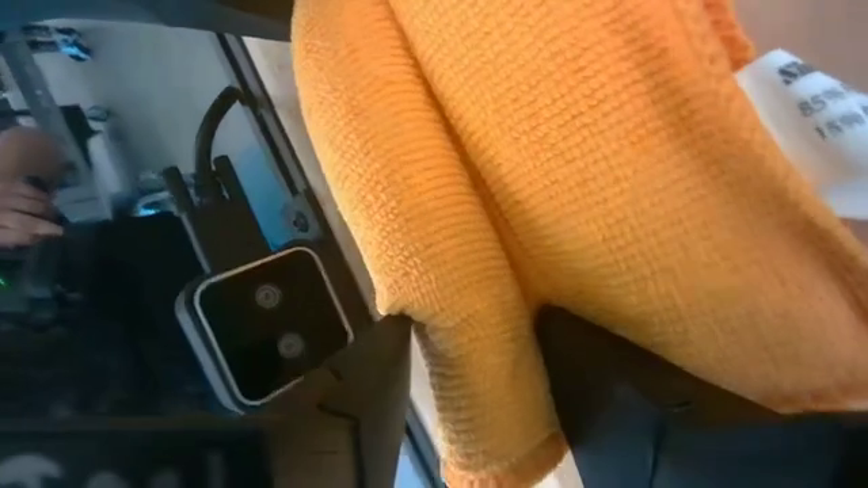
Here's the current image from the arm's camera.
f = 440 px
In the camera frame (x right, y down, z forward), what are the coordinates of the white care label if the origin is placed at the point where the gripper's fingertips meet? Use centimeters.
(3.8, -3.5, -5.6)
